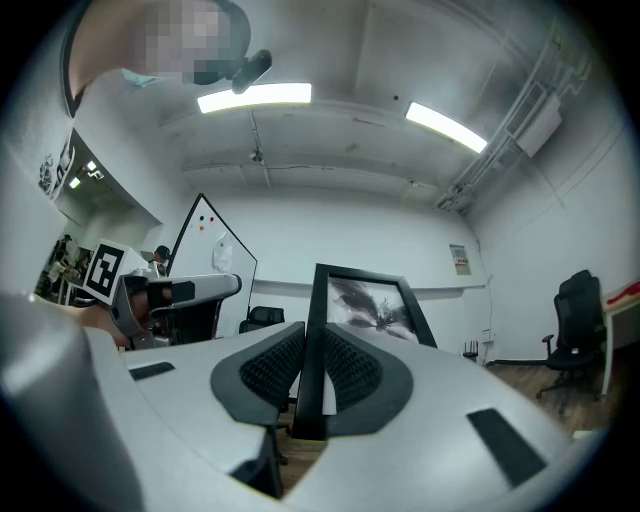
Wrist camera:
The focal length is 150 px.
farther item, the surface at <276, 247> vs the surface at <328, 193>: the surface at <328, 193>
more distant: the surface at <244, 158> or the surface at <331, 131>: the surface at <244, 158>
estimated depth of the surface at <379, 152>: 6.3 feet
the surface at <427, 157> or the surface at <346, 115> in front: the surface at <346, 115>
